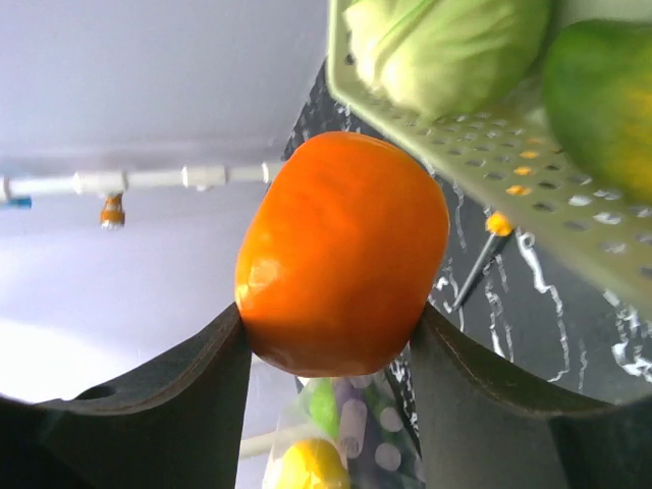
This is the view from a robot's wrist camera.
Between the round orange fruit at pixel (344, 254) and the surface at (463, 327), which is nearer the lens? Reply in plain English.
The round orange fruit at pixel (344, 254).

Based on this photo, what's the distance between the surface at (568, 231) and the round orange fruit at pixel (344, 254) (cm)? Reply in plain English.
About 8.5 centimetres, straight-line.

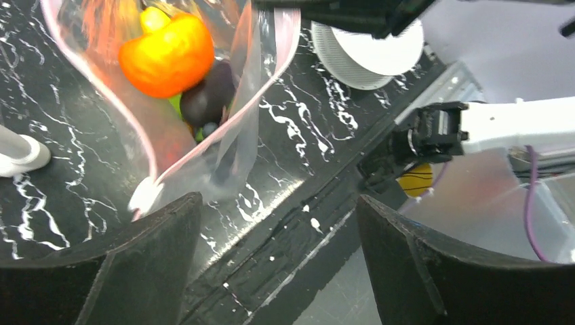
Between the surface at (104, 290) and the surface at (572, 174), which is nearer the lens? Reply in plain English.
The surface at (104, 290).

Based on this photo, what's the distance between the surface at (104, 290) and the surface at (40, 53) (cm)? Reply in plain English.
About 46.3 centimetres, straight-line.

